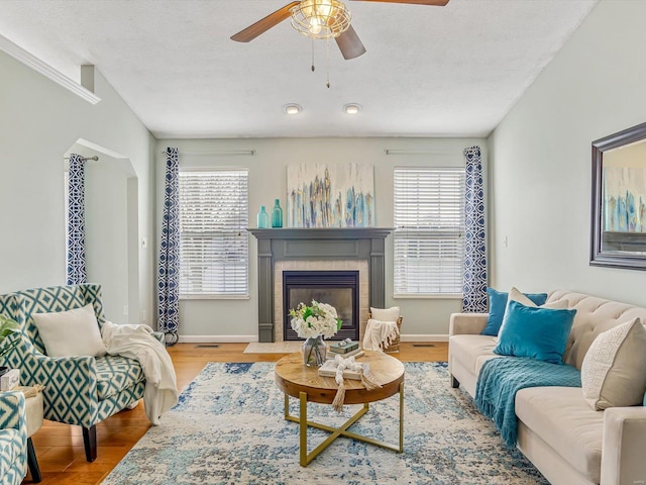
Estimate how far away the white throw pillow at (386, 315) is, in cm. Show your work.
Endpoints: (370, 315), (400, 314)
Actual size ~ 35.0 cm
Size in the image = sqrt((400 - 370)**2 + (315 - 314)**2) = 30 px
Focal length ~ 430 px
Depth = focal length * actual size / size in the image = 430 * 35.0 / 30 = 501.7 cm
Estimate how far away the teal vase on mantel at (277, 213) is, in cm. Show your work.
Endpoints: (277, 198), (277, 228)
Actual size ~ 35.8 cm
Size in the image = 228 - 198 = 30 px
Depth = focal length * actual size / size in the image = 430 * 35.8 / 30 = 513.1 cm
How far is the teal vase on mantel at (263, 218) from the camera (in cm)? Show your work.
Endpoints: (263, 205), (263, 228)
Actual size ~ 28.7 cm
Size in the image = 228 - 205 = 23 px
Depth = focal length * actual size / size in the image = 430 * 28.7 / 23 = 536.6 cm
